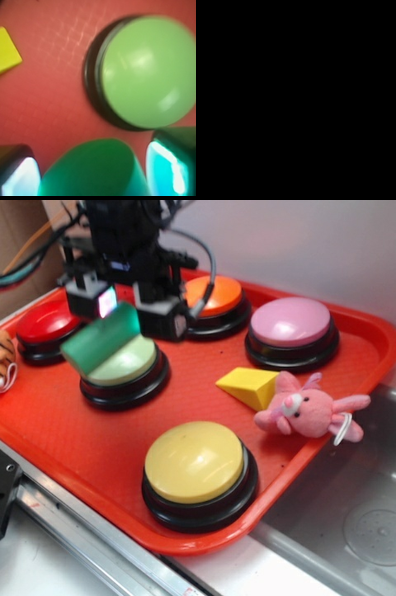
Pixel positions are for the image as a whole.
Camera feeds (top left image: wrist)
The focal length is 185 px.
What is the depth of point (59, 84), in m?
0.14
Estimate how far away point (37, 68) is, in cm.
14.1
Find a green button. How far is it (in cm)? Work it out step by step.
Position in the image: (151, 69)
Opposite edges: (152, 16), (152, 128)
Size in the image = 128 − 16 = 112 px
Physical size ≈ 7.1 cm
Depth = focal length × physical size / size in the image = 185 × 7.1 / 112 = 11.7 cm
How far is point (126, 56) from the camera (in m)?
0.11
